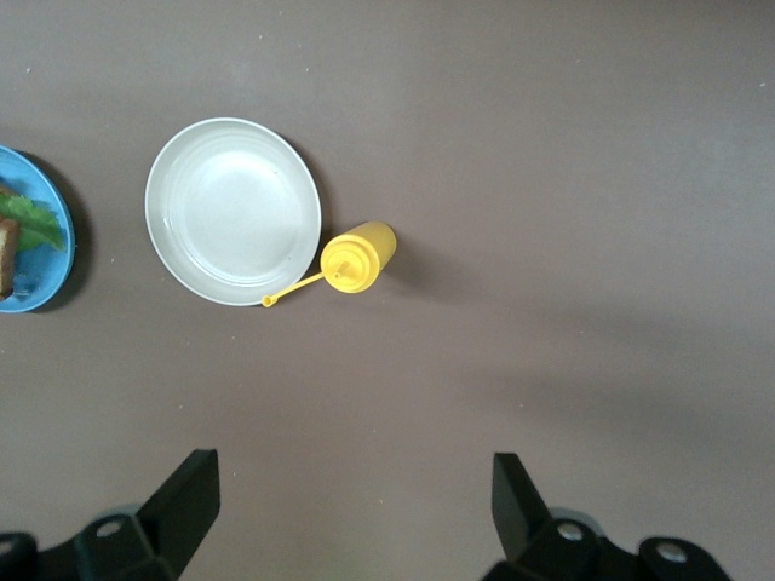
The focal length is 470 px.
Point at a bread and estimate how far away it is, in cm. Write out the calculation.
Position in the image: (9, 226)
Edges: (10, 219), (10, 294)
Span in pixels = 294 - 219 = 75 px
True span ~ 8.8 cm
Distance from the camera = focal length * true span / span in pixels = 470 * 8.8 / 75 = 55.1 cm
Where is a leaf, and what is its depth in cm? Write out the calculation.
Position in the image: (39, 224)
Edges: (31, 200), (32, 247)
Span in pixels = sqrt((32 - 31)**2 + (247 - 200)**2) = 47 px
True span ~ 5.5 cm
Distance from the camera = focal length * true span / span in pixels = 470 * 5.5 / 47 = 55.0 cm
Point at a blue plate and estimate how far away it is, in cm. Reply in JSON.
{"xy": [44, 266], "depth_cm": 56.3}
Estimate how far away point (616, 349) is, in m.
0.500
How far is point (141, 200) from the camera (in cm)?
53.6
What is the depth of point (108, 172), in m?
0.534
